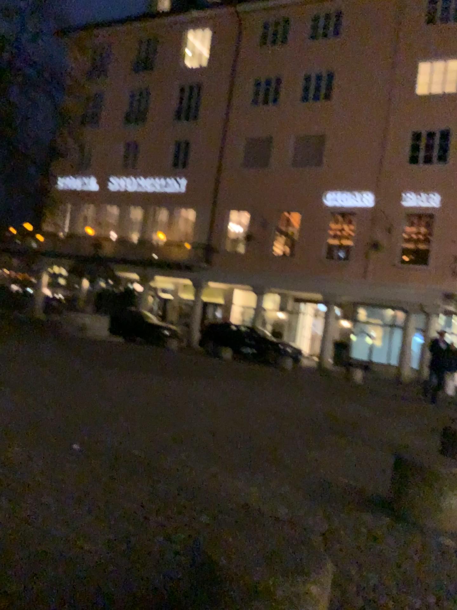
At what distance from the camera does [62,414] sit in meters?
4.51

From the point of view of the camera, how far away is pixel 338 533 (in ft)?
9.55

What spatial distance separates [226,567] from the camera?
5.30ft

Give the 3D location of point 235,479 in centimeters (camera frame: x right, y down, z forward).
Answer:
(6, 125, 353)

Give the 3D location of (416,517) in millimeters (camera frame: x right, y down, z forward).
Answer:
(1229, 1422, 3316)

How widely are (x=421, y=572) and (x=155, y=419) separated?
2864 millimetres

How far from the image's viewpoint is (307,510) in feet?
10.4

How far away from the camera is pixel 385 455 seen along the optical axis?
16.1 ft

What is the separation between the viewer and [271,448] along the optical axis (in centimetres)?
454

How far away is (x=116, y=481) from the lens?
3145 millimetres

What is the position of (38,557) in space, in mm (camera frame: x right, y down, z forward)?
(-809, 1106, 2176)

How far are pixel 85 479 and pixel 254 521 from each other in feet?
5.06

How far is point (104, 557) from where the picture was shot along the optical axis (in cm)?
225

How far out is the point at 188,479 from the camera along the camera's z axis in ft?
11.1
